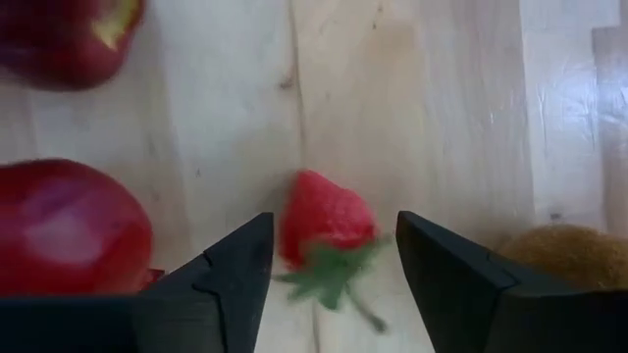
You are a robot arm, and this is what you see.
1. For a narrow frame that holds only half the photo, left or right, which half should go in so the kiwi near (575, 257) is included?
right
2. If the robot grabbed the kiwi near (575, 257) when it meant to grab the strawberry near (324, 230), did it err to the right or left?
right
